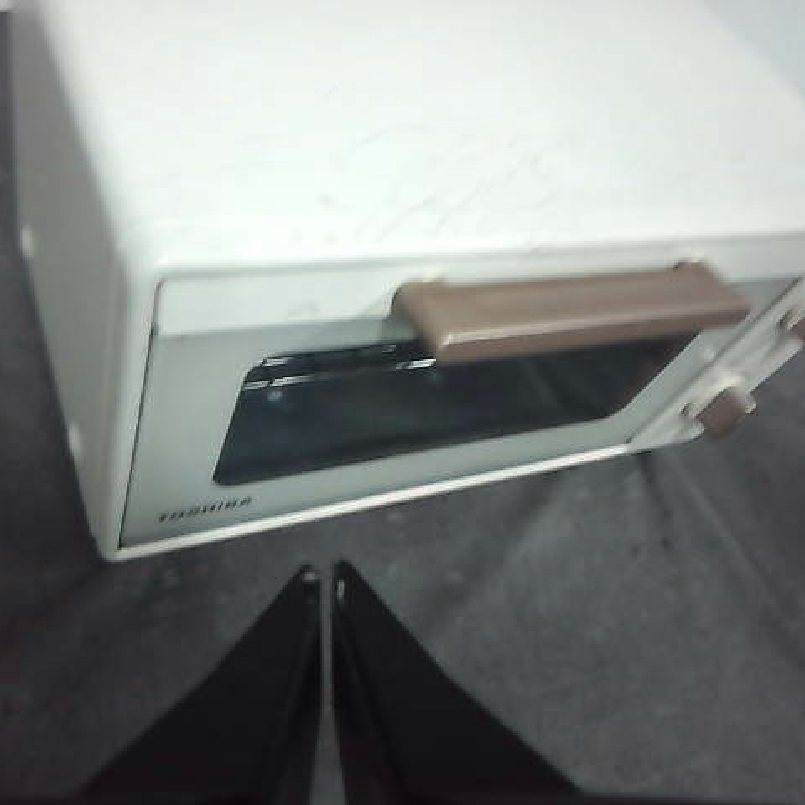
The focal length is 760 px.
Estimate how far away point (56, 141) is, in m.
0.265
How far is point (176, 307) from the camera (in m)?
0.205
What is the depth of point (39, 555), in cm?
34.7
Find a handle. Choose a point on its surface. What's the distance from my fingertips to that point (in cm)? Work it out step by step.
Where the fingertips would meet: at (327, 557), depth ≈ 13.3 cm
Handle: at (467, 322), depth ≈ 22.5 cm
Ahead = object depth − fingertip depth = 22.5 − 13.3 = 9.2 cm
Right of the fingertips ≈ 4.1 cm
Down from the fingertips ≈ -5.1 cm
Distance = √(ahead² + right² + down²) = √(9.2² + 4.1² + (-5.1)²) = 11.3 cm
